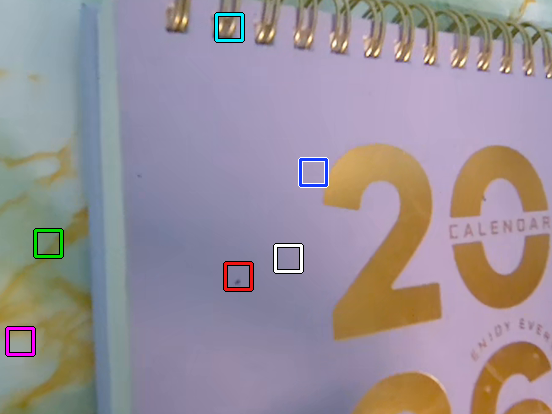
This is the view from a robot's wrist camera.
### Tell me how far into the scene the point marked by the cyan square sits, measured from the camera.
10.5cm.

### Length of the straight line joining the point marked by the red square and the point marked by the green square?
3.3cm.

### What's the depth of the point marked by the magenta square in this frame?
9.5cm.

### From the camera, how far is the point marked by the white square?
10.8cm.

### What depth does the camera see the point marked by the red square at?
10.3cm.

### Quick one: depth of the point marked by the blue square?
11.3cm.

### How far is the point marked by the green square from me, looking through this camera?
9.9cm.

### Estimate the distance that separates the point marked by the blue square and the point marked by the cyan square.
3.0cm.

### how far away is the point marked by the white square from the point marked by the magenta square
4.8cm.

